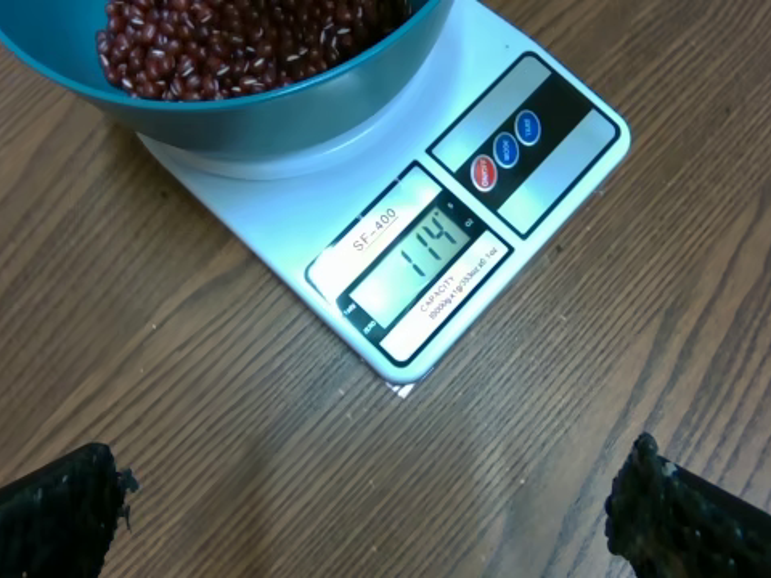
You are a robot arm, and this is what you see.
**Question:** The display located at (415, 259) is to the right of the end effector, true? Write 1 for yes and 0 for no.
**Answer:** 1

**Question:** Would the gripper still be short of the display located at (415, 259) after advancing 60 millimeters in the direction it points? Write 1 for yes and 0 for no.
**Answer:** 1

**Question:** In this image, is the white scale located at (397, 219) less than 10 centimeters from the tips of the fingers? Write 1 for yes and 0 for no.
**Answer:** 0

